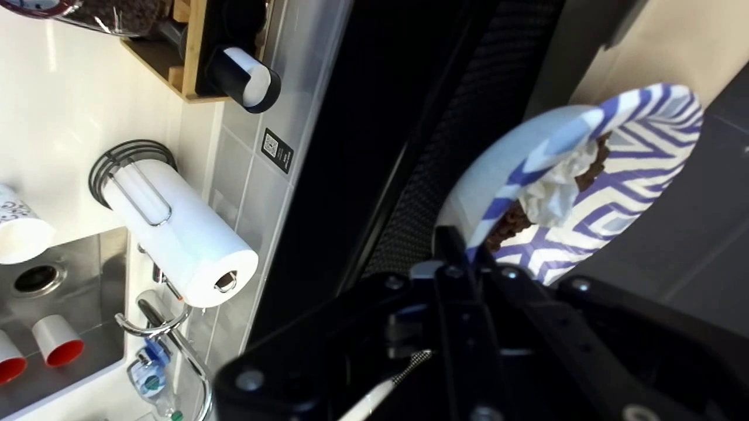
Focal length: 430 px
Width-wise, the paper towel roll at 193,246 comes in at 12.8 cm.
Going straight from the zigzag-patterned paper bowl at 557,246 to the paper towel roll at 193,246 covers 63.2 cm.
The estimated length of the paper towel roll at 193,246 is 31.5 cm.
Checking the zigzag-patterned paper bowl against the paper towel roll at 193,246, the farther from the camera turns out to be the paper towel roll.
